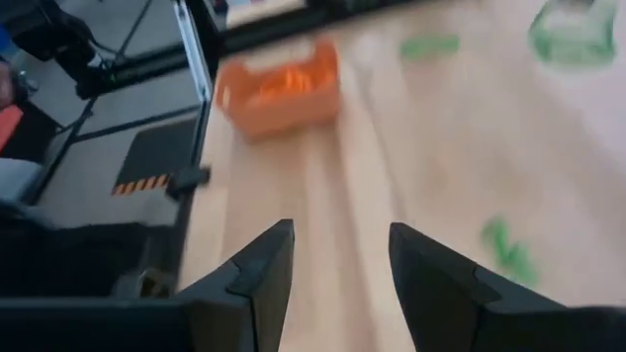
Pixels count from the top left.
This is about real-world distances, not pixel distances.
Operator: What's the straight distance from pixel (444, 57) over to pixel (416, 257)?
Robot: Straight line: 0.406 m.
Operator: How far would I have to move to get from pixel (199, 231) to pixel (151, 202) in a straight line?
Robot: approx 1.380 m
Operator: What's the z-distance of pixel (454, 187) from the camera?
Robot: 0.305 m.
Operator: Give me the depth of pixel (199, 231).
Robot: 0.351 m, roughly.
